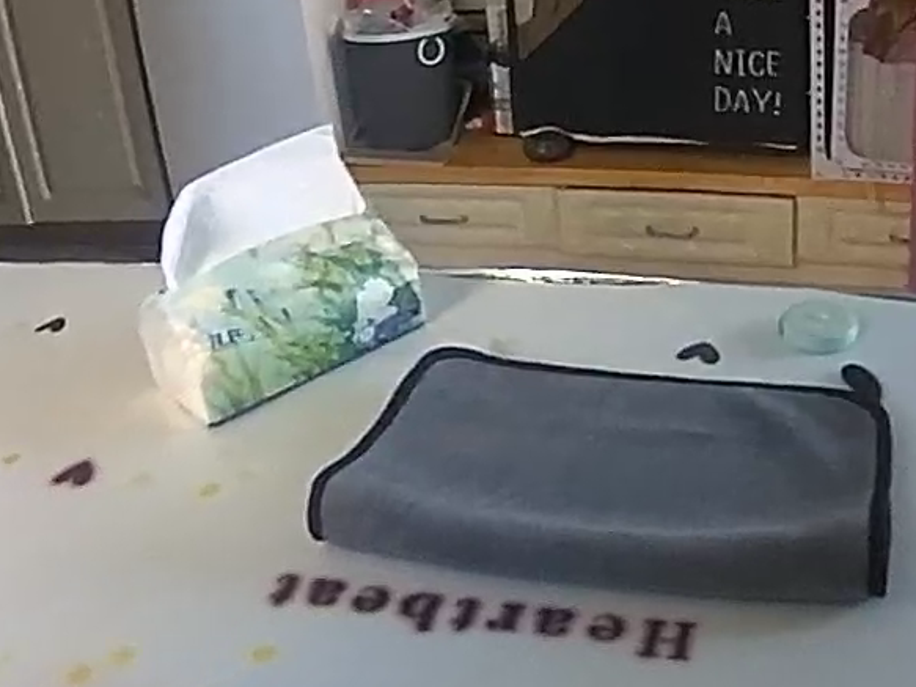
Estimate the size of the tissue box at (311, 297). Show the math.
True size ≈ 18.8 cm
Endpoints: (154, 374), (406, 252)
Apparent size = √((406 - 154)² + (374 - 252)²) = 280 px
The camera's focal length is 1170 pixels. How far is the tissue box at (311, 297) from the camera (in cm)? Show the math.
Distance = focal length · true size / apparent size = 1170 · 18.8 / 280 = 78.6 cm
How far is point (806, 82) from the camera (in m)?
2.189
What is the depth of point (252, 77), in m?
2.377
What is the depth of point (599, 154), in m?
2.390
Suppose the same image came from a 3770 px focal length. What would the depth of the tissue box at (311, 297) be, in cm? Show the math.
Distance = focal length · true size / apparent size = 3770 · 18.8 / 280 = 253.1 cm
